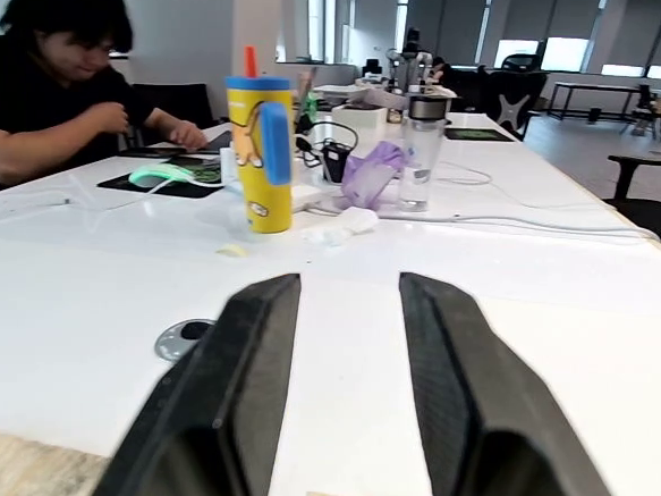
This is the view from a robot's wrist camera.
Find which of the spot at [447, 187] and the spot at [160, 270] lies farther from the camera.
spot at [447, 187]
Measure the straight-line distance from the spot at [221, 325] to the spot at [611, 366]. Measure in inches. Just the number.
13.4
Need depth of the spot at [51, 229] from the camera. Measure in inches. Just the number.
18.8
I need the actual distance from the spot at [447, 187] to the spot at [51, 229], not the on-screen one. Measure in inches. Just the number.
25.2
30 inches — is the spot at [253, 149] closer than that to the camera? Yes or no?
yes
